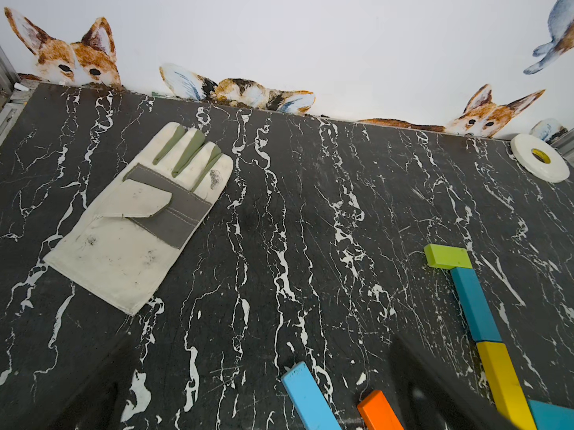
(1) For the fingertips to meet the blue block at column 300, row 385, what sideways, vertical and forward/back shift is required, in cm?
Solution: 3.9 cm to the right, 19.5 cm down and 9.7 cm forward
(2) remaining gripper advance to the light-blue block at column 563, row 423, in cm?
Solution: about 9.7 cm
(3) Seen from my wrist camera, is the light-blue block at column 563, row 423 above or below my line, and how far, in cm?
Solution: 26.3 cm down
(4) With respect to the gripper, is the light-blue block at column 563, row 423 located on the left or on the right?
Solution: right
